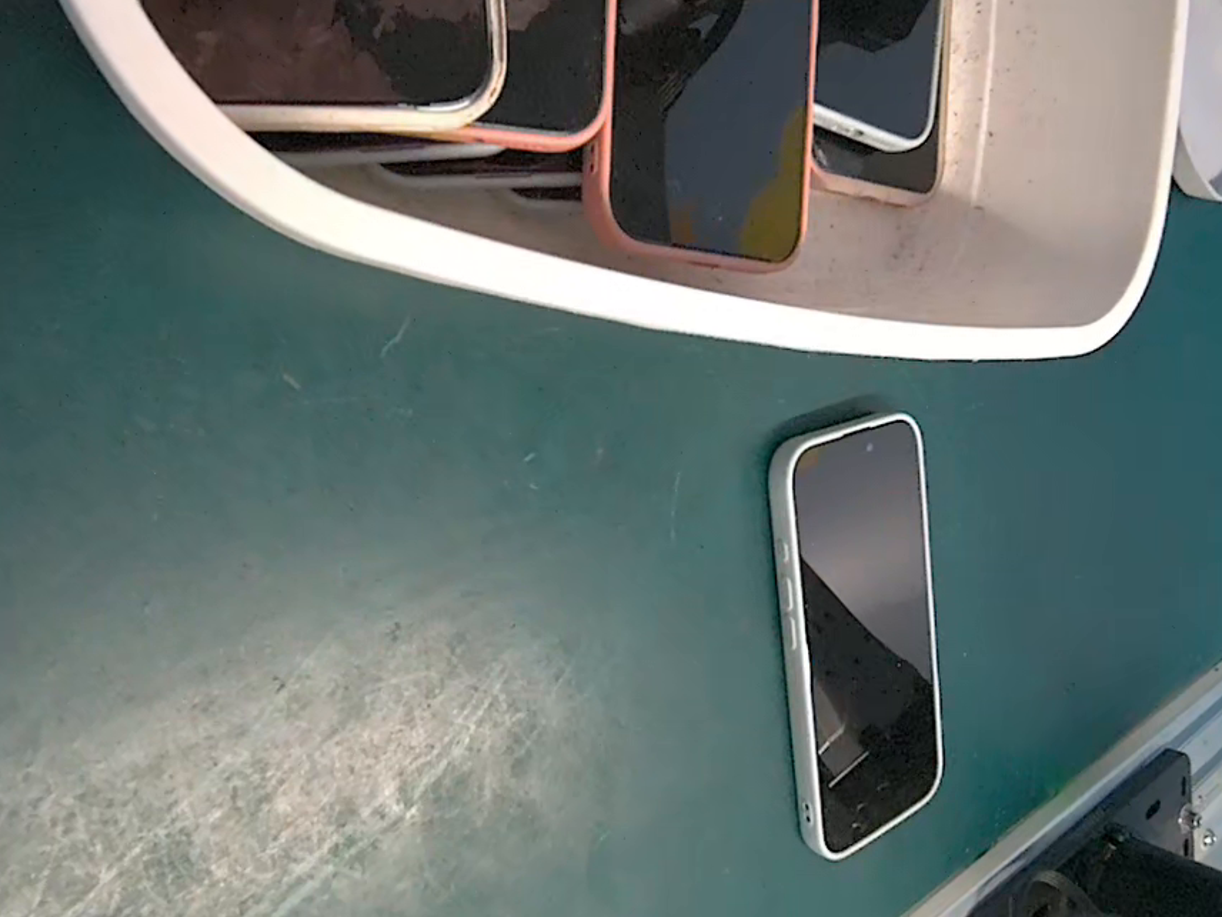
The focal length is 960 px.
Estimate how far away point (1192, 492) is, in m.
0.52
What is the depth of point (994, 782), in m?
0.42
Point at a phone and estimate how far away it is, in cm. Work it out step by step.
Location: (845, 486)
Endpoints: (842, 425), (877, 837)
Size in the image = √((877 - 842)² + (837 - 425)²) = 413 px
Actual size ≈ 14.9 cm
Depth = focal length · actual size / size in the image = 960 · 14.9 / 413 = 34.6 cm
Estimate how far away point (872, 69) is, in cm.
32.1
